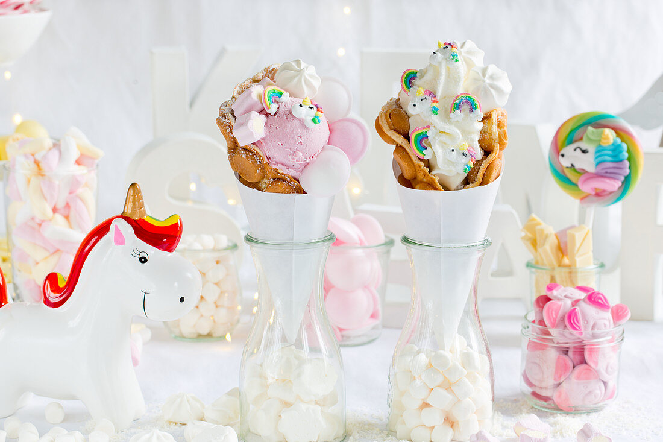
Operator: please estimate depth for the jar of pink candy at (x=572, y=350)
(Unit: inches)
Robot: Approx. 33.9 inches.
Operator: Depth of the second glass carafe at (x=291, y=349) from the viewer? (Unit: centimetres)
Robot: Approx. 79.2 centimetres.
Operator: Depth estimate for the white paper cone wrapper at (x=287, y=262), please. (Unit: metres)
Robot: Approx. 0.778 metres.
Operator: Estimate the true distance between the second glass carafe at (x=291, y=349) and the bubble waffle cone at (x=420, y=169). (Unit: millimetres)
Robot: Approx. 149 millimetres.
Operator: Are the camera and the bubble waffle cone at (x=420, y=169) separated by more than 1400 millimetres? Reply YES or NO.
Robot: NO.
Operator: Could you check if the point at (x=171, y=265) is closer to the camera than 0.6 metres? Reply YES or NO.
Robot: NO.
